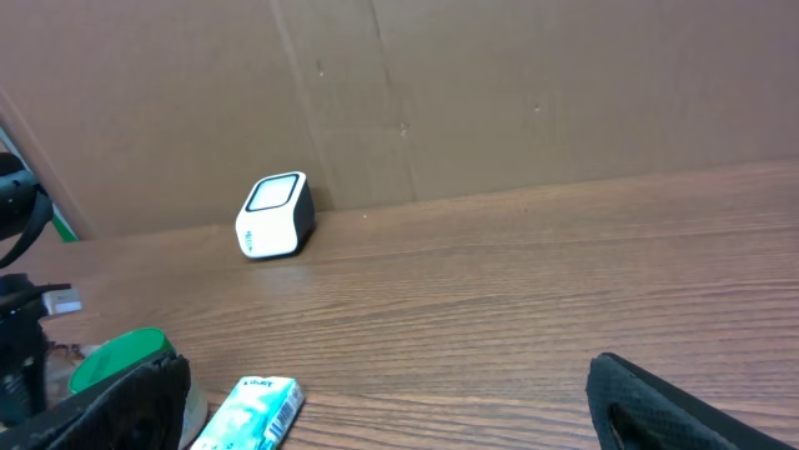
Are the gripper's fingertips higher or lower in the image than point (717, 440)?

higher

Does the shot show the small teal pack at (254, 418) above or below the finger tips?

below

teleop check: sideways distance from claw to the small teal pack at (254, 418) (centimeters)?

left 10.5 cm

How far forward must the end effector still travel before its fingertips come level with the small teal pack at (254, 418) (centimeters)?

13.7 cm

